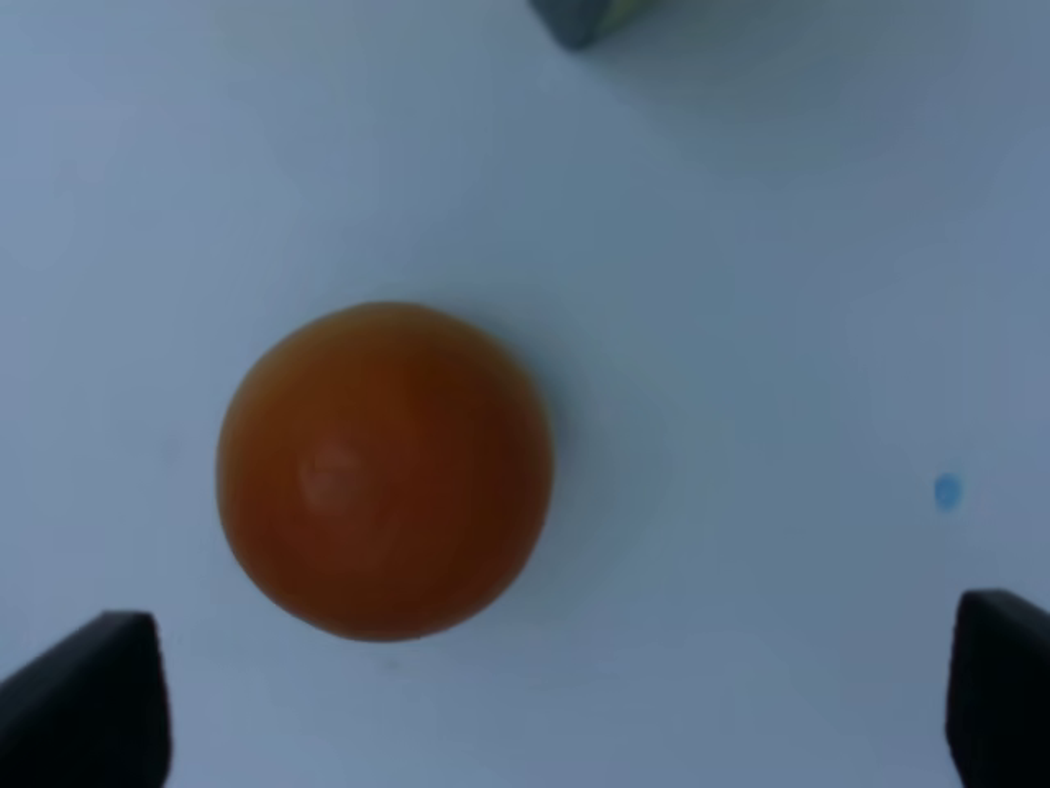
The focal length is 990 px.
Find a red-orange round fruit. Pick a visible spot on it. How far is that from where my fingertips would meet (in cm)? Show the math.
Where the fingertips would meet: pixel (561, 654), depth: about 12.0 cm
Red-orange round fruit: pixel (388, 458), depth: about 17.4 cm
Ahead = object depth - fingertip depth = 17.4 - 12.0 = 5.4 cm
Right of the fingertips: about -2.8 cm
Down from the fingertips: about -2.0 cm
Distance = sqrt(ahead^2 + right^2 + down^2) = sqrt(5.4^2 + (-2.8)^2 + (-2.0)^2) = 6.4 cm
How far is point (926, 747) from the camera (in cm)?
24.3
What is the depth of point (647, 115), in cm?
22.5
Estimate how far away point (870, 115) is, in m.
0.227
